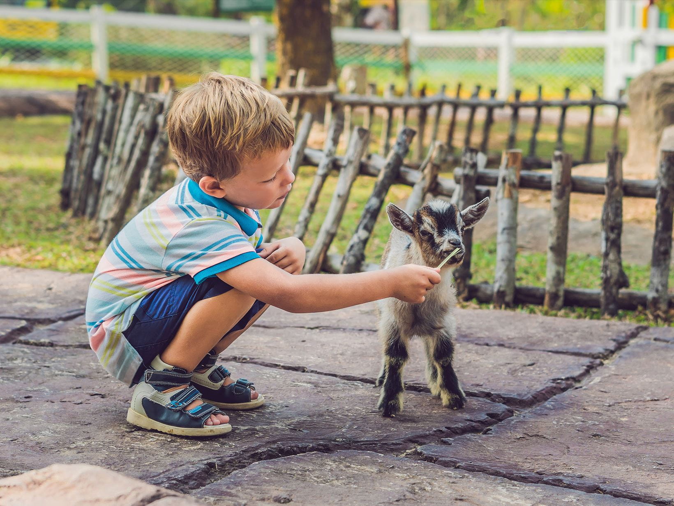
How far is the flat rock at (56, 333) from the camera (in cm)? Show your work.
Edge pixels: (15, 340), (89, 343)
Physical size ≈ 36.5 cm
Size in the image = √((89 - 15)² + (343 - 340)²) = 74 px
Focal length ≈ 770 px
Distance from the camera = focal length × physical size / size in the image = 770 × 36.5 / 74 = 379.8 cm
